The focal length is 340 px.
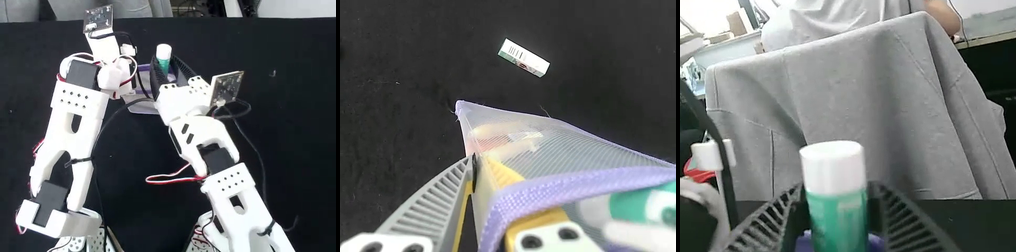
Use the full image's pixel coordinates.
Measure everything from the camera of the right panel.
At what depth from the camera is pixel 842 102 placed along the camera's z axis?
1.779ft

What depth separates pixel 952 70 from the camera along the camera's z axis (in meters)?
0.517

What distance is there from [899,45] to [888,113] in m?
0.105

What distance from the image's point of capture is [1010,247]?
0.312 meters

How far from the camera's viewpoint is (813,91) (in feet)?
1.791

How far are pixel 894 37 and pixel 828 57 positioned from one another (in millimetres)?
104

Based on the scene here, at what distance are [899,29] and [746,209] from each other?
0.350 m

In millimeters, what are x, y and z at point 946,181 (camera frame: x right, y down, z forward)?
(153, 87, 526)

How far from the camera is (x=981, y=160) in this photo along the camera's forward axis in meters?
0.536

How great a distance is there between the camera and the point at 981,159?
0.536m

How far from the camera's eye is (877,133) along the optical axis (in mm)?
553

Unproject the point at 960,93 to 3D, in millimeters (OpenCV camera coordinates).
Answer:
(172, -49, 523)

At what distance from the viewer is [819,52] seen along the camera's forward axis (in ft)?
1.742

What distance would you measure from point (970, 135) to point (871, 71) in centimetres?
18.5

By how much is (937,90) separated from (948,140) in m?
0.079

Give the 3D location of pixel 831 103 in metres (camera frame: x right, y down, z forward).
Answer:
(-0.028, -0.037, 0.545)

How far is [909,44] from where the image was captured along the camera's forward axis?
1.672 ft

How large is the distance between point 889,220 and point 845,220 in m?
0.015
